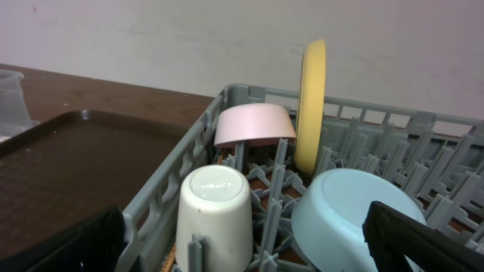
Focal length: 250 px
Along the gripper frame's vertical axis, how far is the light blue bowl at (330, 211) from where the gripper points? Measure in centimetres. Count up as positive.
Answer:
-7.3
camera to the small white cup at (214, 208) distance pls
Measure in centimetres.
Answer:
18.4
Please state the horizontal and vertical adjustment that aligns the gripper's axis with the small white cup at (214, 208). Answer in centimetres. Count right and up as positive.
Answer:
-1.9, -5.5
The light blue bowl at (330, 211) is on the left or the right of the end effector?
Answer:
right
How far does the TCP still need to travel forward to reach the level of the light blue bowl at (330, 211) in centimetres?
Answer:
8.8
